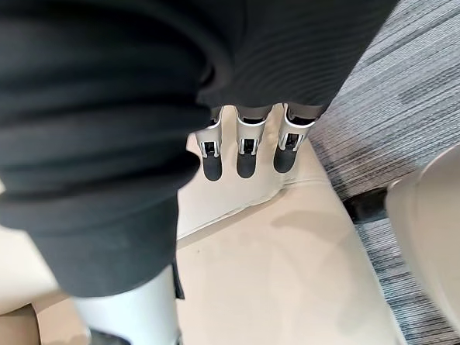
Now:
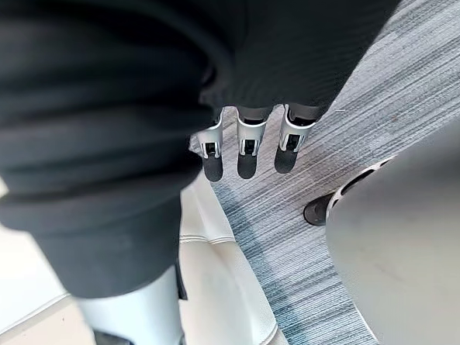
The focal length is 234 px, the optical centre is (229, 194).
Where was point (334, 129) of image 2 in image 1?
[455, 80]
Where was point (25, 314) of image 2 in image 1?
hidden
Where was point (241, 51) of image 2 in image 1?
on the gripper
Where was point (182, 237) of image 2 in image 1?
[306, 181]
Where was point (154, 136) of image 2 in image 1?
on the gripper
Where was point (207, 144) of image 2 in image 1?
on the gripper
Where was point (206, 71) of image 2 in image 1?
on the gripper
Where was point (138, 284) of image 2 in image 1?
on the gripper
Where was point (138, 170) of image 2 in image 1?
on the gripper
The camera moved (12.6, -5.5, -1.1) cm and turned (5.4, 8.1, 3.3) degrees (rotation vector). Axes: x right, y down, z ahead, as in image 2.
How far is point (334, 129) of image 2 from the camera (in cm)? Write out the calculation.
Same point in image 1: (455, 80)
Lens distortion: too large to triangulate
Depth by eye ~ 56.2 cm
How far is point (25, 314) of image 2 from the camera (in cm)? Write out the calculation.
Same point in image 1: hidden, so can't triangulate
Depth by eye ~ 24.8 cm
